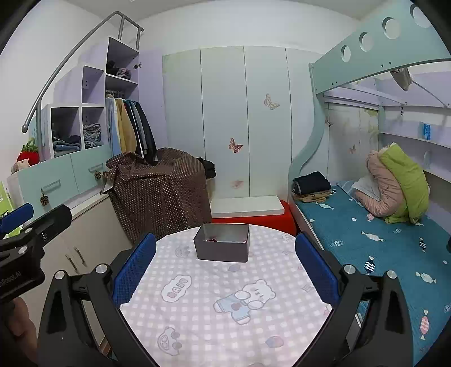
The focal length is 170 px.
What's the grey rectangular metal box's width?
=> 14.7 centimetres
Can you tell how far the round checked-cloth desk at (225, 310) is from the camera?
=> 29.2 centimetres
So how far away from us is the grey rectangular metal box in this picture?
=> 43.7 centimetres
